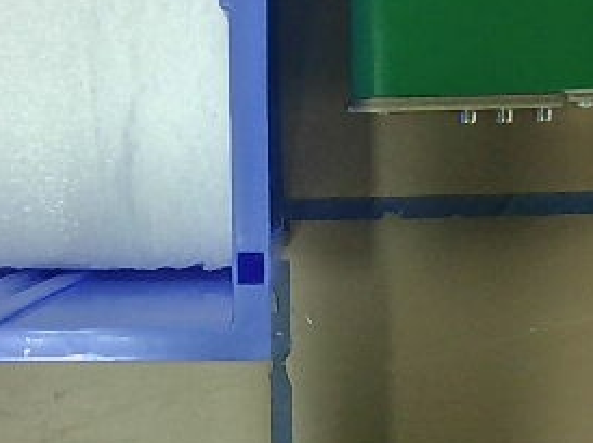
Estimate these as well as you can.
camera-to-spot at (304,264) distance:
0.45 m.
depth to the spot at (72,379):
0.46 m.
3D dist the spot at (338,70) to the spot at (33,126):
0.13 m.
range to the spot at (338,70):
0.44 m.
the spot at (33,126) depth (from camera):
0.42 m.
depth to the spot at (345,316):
0.45 m.
